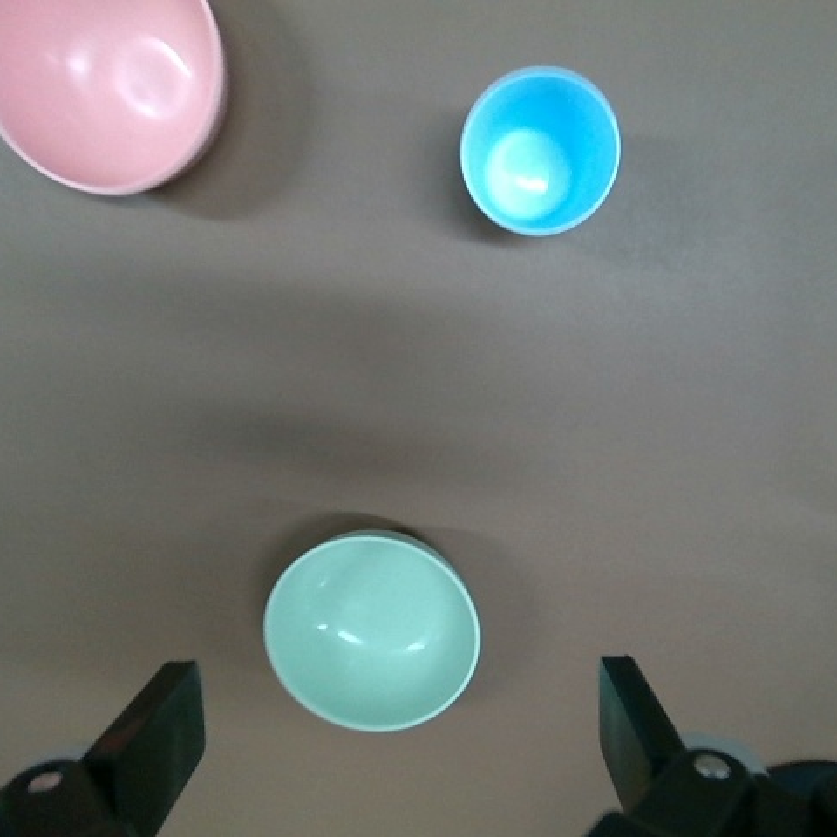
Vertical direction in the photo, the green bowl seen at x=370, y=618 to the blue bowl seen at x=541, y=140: up.
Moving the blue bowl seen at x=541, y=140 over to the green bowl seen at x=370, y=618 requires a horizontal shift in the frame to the left.
